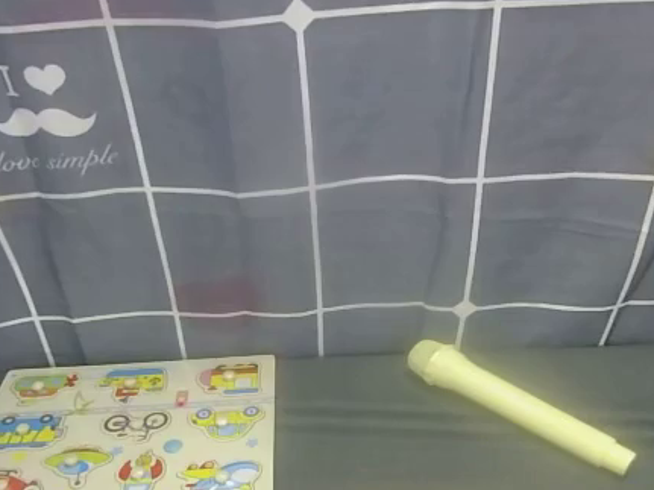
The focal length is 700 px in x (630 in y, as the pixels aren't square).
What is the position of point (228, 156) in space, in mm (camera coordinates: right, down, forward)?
(-87, -85, 627)

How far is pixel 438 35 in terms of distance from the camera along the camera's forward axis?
1.909 ft

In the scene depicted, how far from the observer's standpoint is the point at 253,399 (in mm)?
706

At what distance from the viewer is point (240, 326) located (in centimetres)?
76.4

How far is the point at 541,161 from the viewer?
640 mm

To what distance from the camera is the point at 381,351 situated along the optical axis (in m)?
0.778

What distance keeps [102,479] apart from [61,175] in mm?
313

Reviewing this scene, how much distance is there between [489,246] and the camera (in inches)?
27.46

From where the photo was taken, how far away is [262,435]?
2.168 feet

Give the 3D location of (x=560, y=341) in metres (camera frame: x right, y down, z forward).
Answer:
(0.253, 0.117, 0.757)

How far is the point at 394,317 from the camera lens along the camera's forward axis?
0.753 m

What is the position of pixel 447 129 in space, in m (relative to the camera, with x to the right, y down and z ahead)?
(0.105, -0.110, 0.626)

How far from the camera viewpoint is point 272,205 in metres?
0.669
